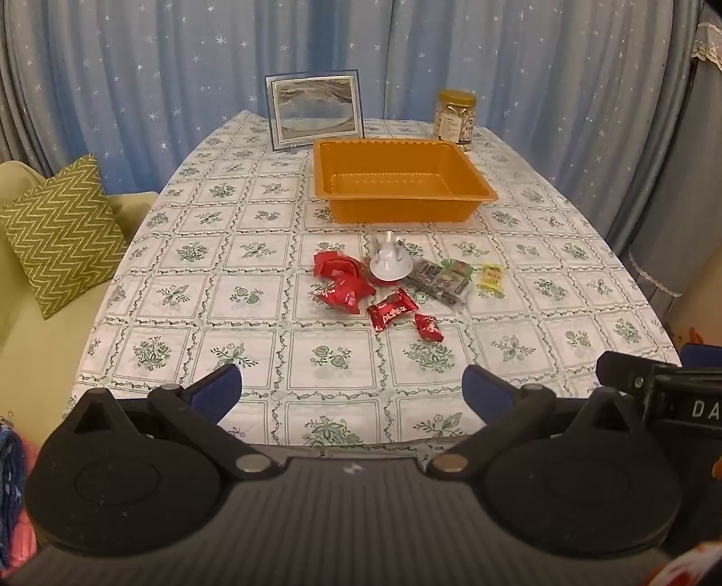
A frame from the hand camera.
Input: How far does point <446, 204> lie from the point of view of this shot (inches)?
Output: 18.6 inches.
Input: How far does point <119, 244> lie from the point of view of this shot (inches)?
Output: 33.4 inches.
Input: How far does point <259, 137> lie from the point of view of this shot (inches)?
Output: 29.4 inches.
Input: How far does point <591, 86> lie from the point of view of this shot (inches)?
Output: 31.7 inches.
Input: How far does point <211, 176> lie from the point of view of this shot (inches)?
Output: 23.6 inches.
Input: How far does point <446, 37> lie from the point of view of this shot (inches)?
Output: 30.0 inches.
